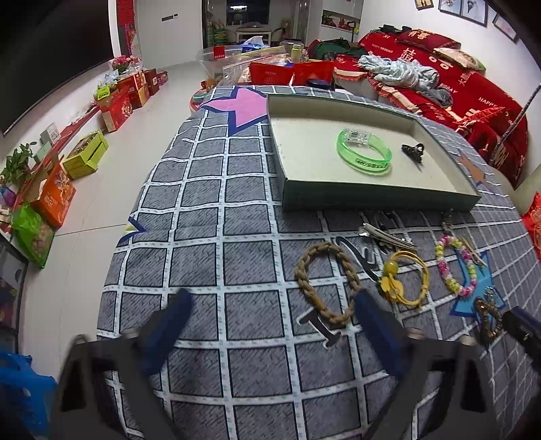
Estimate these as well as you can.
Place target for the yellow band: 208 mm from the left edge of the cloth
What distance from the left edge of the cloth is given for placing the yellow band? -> The given distance is 208 mm.
Tell me the distance between the shallow green tray @ (372, 200) and the grey checked cloth @ (210, 257). (Unit: centimeters) -> 15.0 cm
Seen from the camera, which is farther off, point (114, 108) or the shallow green tray @ (372, 200)? -> point (114, 108)
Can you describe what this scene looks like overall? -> A grey checked cloth with star patterns covers a surface in a room, with a shallow box or lid and several bracelets and small accessories on it. Dark, blurry gripper parts show at the bottom of the view. Behind are a pale tiled floor with colourful packages on the left and red patterned fabric on the right.
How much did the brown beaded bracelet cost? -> Can't tell from the photo.
